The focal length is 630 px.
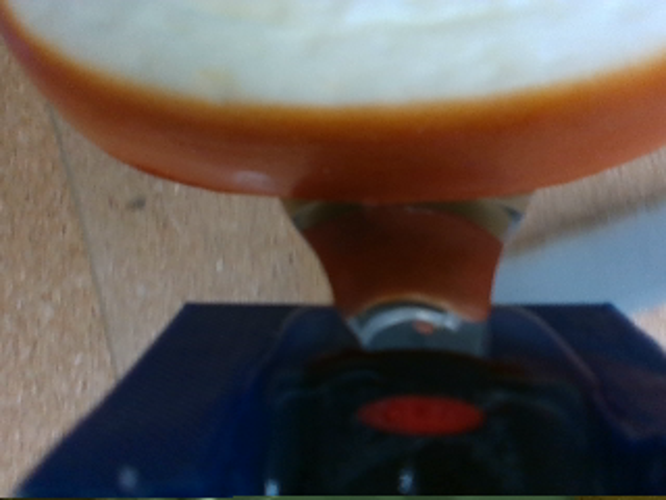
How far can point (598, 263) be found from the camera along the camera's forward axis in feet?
0.732

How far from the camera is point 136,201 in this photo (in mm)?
242

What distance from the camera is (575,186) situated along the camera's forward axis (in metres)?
0.228

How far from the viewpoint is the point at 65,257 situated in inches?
9.50

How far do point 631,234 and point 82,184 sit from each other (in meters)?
0.203

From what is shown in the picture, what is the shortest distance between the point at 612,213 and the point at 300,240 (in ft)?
0.365

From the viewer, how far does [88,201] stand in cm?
24.4

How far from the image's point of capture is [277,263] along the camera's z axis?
23.3cm

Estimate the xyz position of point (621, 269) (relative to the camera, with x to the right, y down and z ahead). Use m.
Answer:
(0.096, 0.007, 0.222)

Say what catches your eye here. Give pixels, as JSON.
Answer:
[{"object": "held toast", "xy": [334, 94]}]

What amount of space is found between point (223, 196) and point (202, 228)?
0.046 feet

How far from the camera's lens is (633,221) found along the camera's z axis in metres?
0.224

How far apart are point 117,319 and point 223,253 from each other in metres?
0.046

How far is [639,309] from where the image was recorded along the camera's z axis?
0.718ft

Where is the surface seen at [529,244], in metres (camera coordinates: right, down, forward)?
(0.066, -0.001, 0.226)
